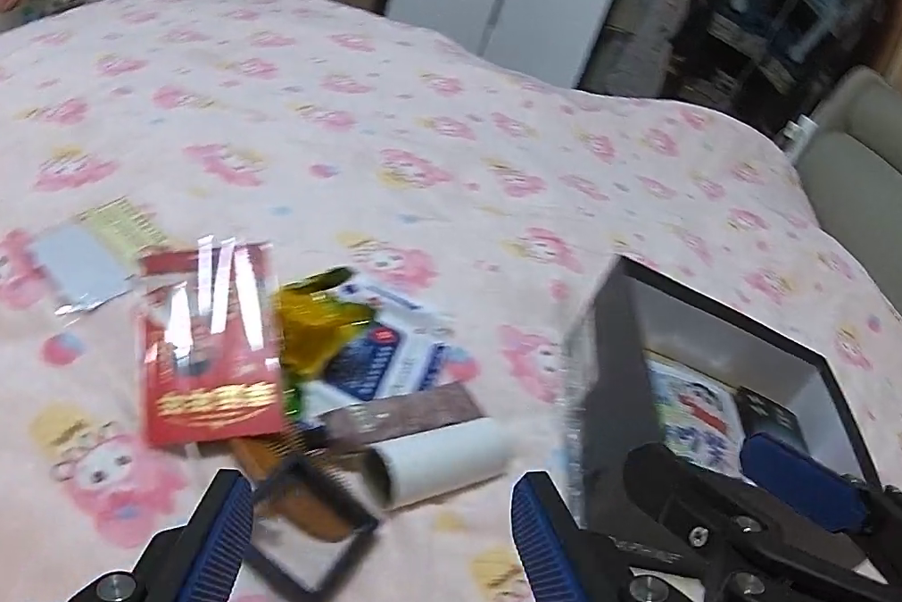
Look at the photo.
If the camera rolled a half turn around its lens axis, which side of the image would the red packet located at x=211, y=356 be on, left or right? right
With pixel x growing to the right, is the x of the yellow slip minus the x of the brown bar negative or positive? negative
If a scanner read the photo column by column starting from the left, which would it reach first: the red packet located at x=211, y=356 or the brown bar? the red packet
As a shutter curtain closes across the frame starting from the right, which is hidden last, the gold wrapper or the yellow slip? the yellow slip
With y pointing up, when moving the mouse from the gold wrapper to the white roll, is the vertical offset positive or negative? negative
